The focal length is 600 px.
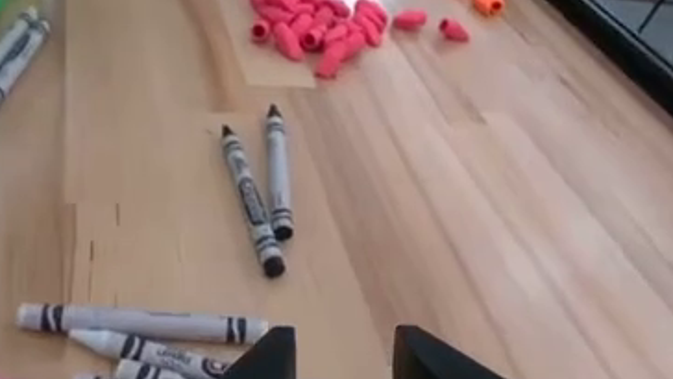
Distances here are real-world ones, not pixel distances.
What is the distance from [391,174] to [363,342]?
105 millimetres

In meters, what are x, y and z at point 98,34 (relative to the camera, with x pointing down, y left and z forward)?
(-0.085, 0.131, 0.330)

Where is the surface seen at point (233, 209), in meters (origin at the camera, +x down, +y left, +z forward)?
(0.009, 0.044, 0.253)

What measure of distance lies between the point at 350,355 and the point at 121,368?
0.260ft

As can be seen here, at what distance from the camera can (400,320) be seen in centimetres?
23.0

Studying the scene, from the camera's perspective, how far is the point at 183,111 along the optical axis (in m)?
0.296

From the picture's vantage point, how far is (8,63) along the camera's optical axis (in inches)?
11.00

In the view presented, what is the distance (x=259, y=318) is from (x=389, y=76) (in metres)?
0.205

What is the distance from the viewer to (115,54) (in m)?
0.320

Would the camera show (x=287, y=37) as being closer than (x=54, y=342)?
No

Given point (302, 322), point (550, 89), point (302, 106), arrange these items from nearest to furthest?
point (302, 322), point (302, 106), point (550, 89)

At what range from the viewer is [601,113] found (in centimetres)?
40.5

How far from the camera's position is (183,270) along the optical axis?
0.221 metres

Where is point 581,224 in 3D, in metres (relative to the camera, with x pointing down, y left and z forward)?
(0.018, -0.122, 0.308)

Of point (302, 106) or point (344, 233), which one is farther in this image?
point (302, 106)

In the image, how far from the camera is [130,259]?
0.218 metres

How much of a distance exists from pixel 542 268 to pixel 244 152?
0.146m

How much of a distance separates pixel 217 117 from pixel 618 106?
0.275m

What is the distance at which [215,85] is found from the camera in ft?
1.051

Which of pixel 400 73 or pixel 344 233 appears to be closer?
pixel 344 233

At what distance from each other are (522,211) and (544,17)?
0.262 metres

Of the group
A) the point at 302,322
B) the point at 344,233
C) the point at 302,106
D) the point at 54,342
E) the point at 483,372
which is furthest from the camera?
the point at 302,106

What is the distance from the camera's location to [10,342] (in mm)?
180
